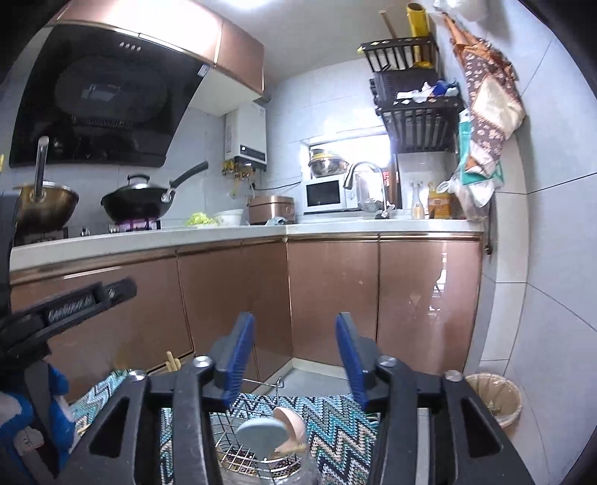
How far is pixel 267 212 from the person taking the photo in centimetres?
147.0

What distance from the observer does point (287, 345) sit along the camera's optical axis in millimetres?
1153

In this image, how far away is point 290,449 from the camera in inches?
5.92

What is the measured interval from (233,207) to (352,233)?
37.50 inches

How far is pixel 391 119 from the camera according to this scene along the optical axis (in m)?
0.84

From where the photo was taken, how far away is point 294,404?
0.37 meters

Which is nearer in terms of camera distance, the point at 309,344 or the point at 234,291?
the point at 234,291

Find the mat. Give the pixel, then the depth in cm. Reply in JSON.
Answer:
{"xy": [328, 425], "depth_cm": 30.1}

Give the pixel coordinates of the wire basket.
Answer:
(239, 422)

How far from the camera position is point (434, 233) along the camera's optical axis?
78.8cm

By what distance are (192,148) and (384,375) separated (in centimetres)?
153.0

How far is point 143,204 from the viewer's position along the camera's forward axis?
681 mm

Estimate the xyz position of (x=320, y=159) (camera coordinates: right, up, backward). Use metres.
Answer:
(0.178, 0.703, -1.486)

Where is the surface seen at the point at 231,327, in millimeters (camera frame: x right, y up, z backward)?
(-234, -249, -801)

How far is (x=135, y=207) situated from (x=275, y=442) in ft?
2.74

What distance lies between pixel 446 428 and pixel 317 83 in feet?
6.75

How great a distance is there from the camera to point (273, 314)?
104.5cm

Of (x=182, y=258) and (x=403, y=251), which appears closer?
(x=182, y=258)

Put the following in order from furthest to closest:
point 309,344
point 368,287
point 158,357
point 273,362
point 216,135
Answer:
point 216,135, point 309,344, point 273,362, point 368,287, point 158,357
